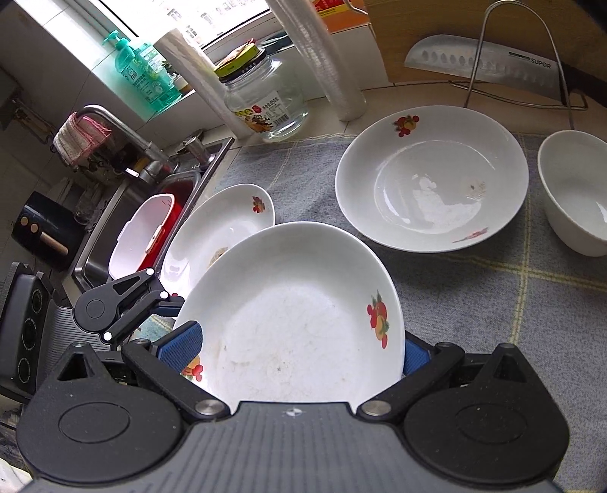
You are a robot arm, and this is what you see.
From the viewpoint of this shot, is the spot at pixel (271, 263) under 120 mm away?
no
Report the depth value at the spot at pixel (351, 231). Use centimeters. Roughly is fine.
27 cm from the camera.
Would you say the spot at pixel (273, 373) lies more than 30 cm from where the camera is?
no
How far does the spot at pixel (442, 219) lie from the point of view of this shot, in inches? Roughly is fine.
Somewhere near 9 in.
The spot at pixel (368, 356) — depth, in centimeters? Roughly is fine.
The depth is 13 cm.
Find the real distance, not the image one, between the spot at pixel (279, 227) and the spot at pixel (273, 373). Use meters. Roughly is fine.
Somewhere around 0.09 m.
